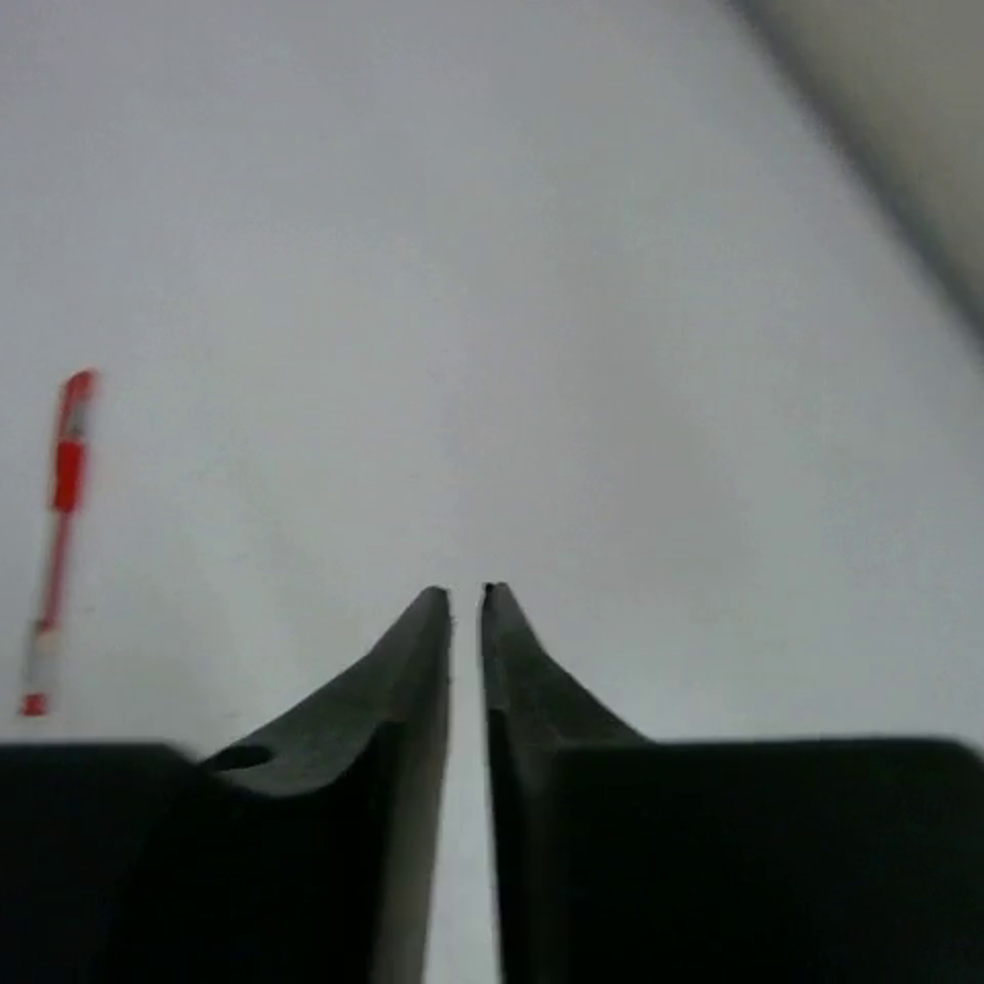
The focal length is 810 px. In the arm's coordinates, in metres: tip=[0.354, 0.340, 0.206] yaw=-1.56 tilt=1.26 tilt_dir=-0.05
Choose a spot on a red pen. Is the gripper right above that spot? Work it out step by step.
Red pen: pixel (74, 398)
Spot straight below the gripper: (402, 723)
Offset right in the image ≈ -0.148 m
Offset up in the image ≈ 0.137 m
Image right, in the arm's axes = (cos(yaw), sin(yaw)) = (cos(-1.56), sin(-1.56)) = (0.011, -1.000)
Image up, in the arm's axes = (-sin(yaw), cos(yaw)) = (1.000, 0.011)
Move = offset right * image right + offset up * image up = -0.148 * (0.011, -1.000) + 0.137 * (1.000, 0.011) = (0.135, 0.150) m
Target = tip + move = (0.354, 0.340) + (0.135, 0.150) = (0.489, 0.490) m
Distance to move = sqrt(0.135^2 + 0.150^2) = 0.202 m
Lined up (within 0.02 m)? 0.202 >= 0.02, so no
